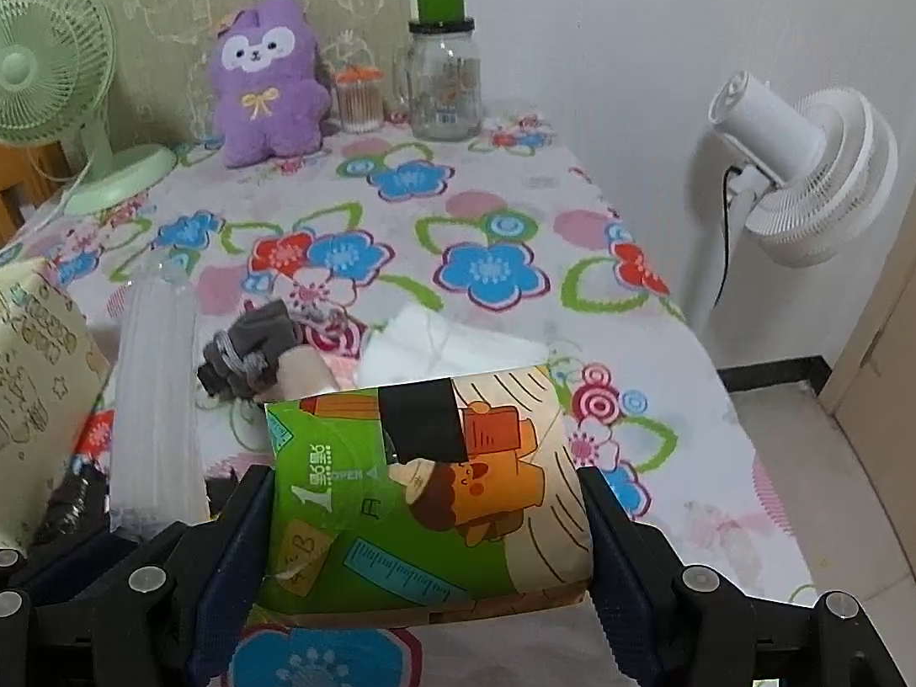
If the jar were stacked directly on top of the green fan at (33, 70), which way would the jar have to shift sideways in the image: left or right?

Left

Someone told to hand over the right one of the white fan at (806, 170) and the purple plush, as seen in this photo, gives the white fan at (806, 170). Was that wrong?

No

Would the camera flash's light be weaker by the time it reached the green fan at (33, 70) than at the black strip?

Yes

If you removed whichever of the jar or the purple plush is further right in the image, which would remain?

The purple plush

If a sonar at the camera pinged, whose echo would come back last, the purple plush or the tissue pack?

The purple plush

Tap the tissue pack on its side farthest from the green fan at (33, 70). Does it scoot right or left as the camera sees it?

Left

